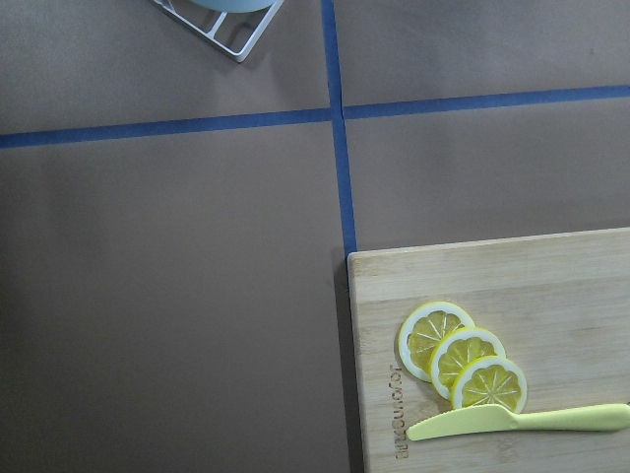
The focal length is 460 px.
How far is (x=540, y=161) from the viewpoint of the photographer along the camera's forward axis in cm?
35.8

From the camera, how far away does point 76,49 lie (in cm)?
33.6

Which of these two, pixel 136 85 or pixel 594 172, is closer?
pixel 136 85

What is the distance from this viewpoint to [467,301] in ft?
1.120

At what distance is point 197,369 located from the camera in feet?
1.126

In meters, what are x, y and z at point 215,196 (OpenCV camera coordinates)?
(-0.075, -0.032, 0.343)

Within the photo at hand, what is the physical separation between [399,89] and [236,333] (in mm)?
223

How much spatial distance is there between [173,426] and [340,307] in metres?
0.152

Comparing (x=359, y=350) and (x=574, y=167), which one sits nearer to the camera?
(x=359, y=350)

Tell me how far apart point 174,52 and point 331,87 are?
0.119 metres

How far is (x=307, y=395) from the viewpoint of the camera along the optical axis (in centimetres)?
34.8

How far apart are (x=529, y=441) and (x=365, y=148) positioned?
0.837 ft

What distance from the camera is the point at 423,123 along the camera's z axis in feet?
1.156

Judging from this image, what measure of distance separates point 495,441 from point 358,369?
4.65 inches

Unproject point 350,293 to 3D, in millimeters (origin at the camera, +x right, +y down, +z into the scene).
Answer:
(26, 40, 339)

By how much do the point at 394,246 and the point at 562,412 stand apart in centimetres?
17.7

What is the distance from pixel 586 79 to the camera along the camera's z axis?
1.181 ft

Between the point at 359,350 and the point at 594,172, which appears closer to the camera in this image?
the point at 359,350

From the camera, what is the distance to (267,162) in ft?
1.133

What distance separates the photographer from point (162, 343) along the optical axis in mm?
342

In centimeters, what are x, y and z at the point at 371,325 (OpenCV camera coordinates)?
(4.1, 6.4, 33.7)
